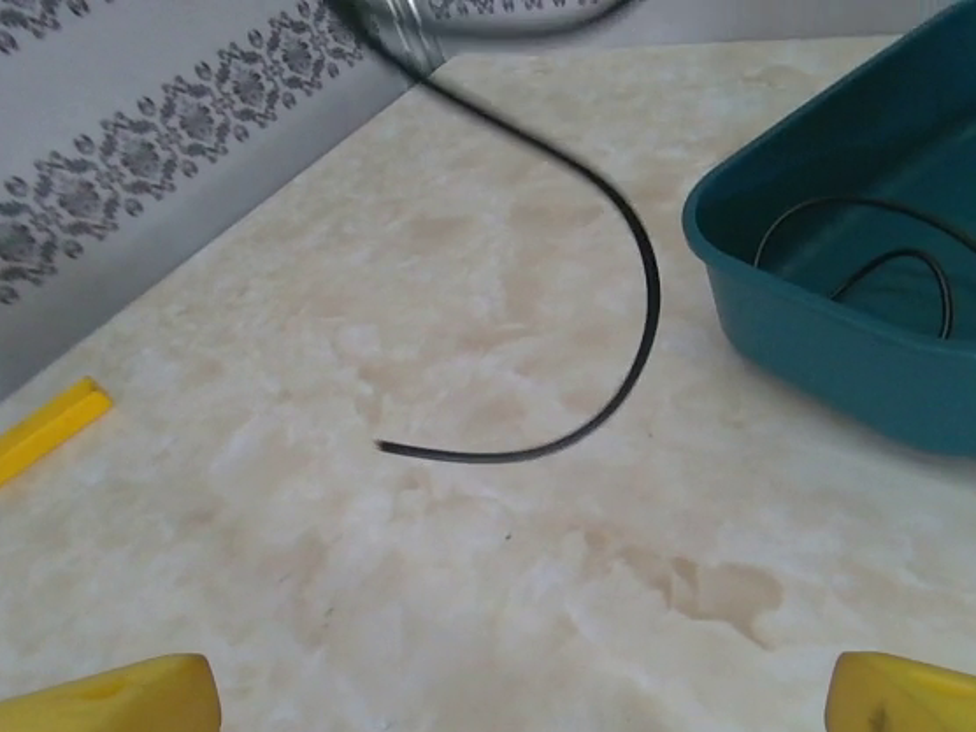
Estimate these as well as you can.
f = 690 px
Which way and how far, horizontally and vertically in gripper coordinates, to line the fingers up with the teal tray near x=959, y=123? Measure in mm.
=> Right: 228 millimeters, up: 61 millimeters.
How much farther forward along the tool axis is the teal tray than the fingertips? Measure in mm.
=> About 317 millimeters.
